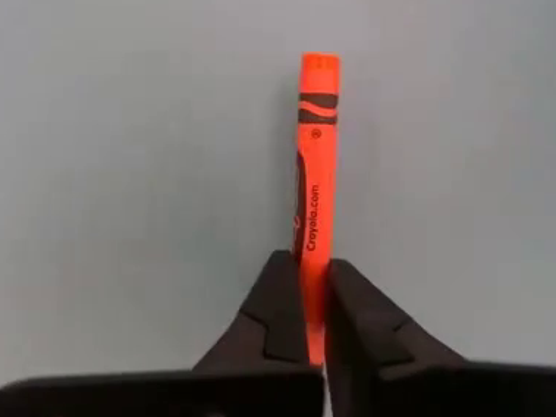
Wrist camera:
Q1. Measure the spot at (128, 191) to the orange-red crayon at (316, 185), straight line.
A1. 43 mm

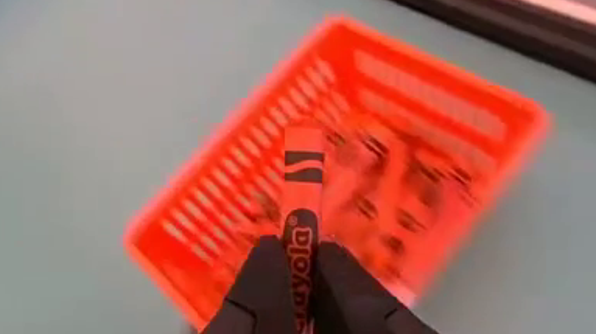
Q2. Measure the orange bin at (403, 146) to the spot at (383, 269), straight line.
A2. 67 mm

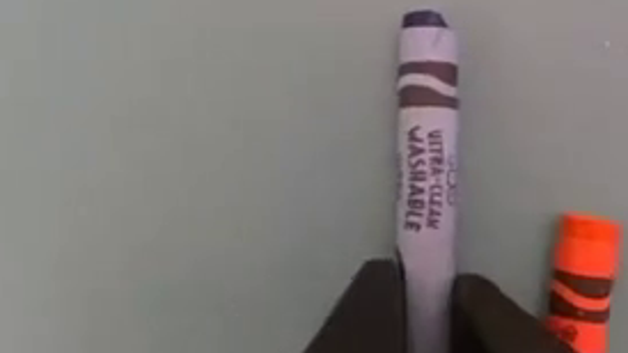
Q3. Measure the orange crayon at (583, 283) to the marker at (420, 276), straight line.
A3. 21 mm

